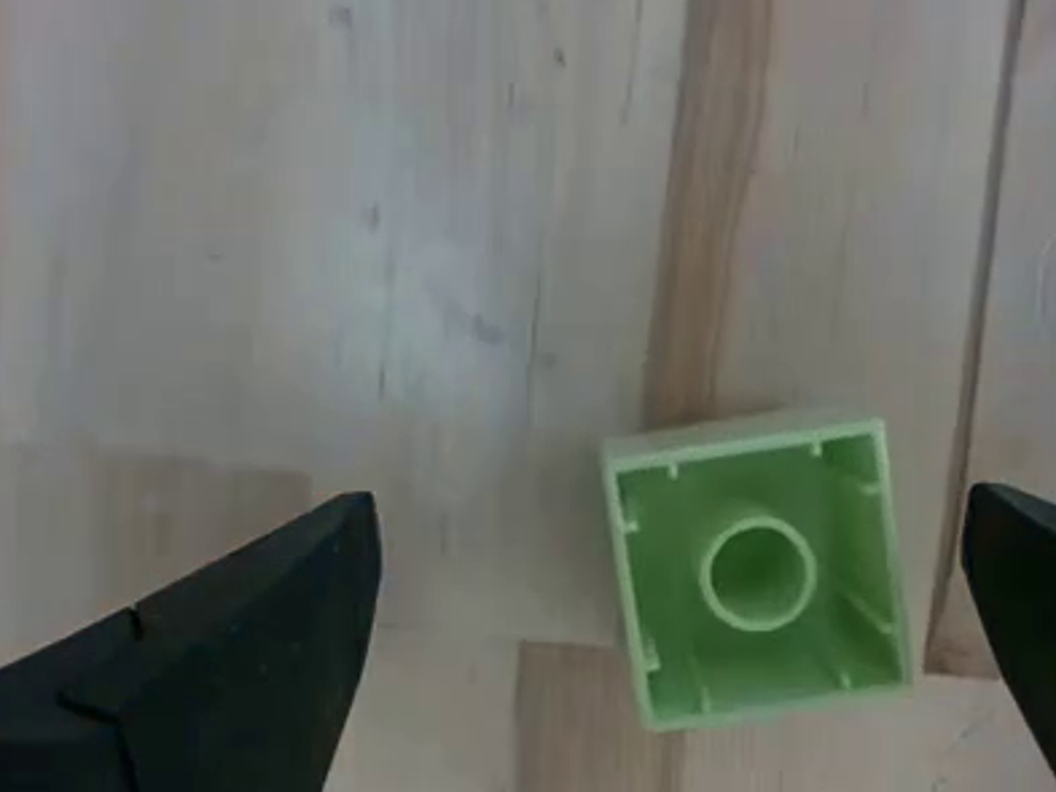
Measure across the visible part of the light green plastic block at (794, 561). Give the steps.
Real size ≈ 3.1 cm
Endpoints: (621, 586), (893, 547)
Size in the image = sqrt((893 - 621)^2 + (586 - 547)^2) = 275 px
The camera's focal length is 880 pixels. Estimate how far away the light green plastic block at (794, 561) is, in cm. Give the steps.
Depth = focal length * real size / size in the image = 880 * 3.1 / 275 = 9.9 cm
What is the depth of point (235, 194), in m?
0.116
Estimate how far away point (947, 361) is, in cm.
12.1
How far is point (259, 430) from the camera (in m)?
0.118
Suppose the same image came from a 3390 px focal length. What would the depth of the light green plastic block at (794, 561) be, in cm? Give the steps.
Depth = focal length * real size / size in the image = 3390 * 3.1 / 275 = 38.2 cm
